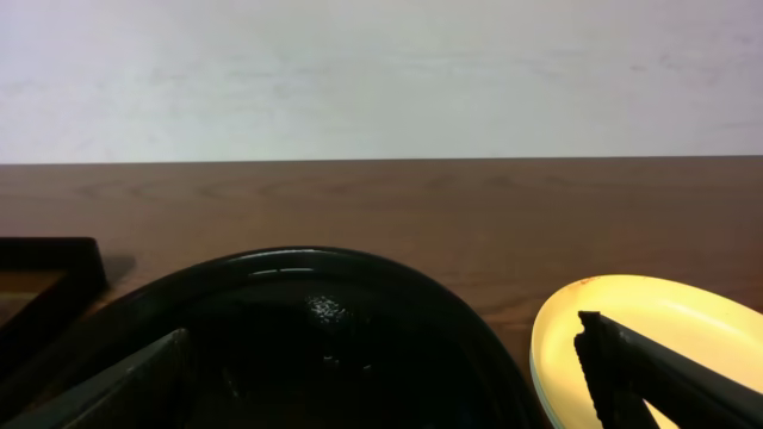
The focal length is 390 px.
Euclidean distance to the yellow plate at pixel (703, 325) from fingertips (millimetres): 327
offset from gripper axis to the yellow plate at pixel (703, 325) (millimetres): right 251 and down 132
